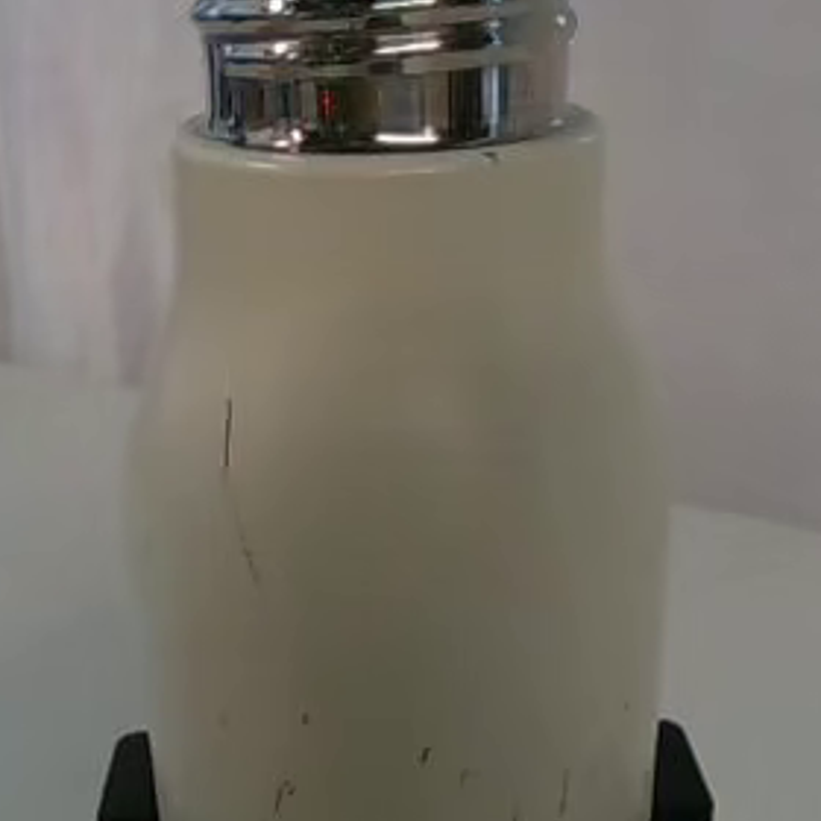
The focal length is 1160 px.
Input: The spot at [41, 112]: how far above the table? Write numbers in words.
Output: thirteen centimetres
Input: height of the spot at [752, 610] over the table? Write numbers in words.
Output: zero centimetres
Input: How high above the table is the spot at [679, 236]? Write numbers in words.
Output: ten centimetres
